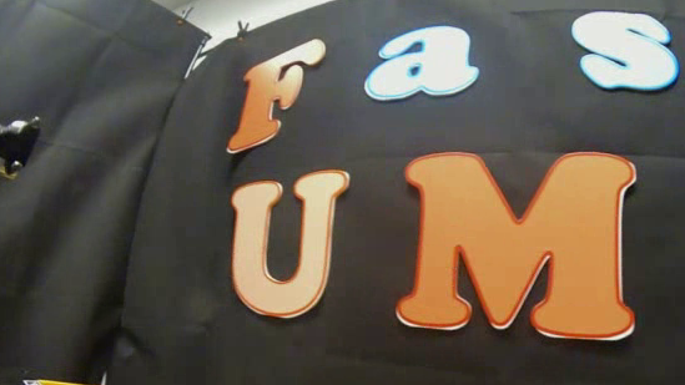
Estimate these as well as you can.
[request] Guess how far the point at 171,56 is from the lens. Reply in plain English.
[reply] From the lens, the point at 171,56 is about 109.2 cm away.
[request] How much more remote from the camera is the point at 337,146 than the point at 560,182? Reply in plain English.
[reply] The range offset of the point at 337,146 beyond the point at 560,182 is 24.6 cm.
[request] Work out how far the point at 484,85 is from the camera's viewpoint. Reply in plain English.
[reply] The point at 484,85 appears at a camera distance of 64.4 cm.
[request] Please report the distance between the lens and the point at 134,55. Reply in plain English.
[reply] The point at 134,55 sits 96.4 cm from the camera.
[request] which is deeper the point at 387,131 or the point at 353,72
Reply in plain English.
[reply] Comparing the point at 387,131 with the point at 353,72, the object at greater depth is the point at 353,72.
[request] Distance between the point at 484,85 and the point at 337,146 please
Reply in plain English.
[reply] In the real scene, the point at 484,85 and the point at 337,146 are separated by 29.3 cm, point to point.
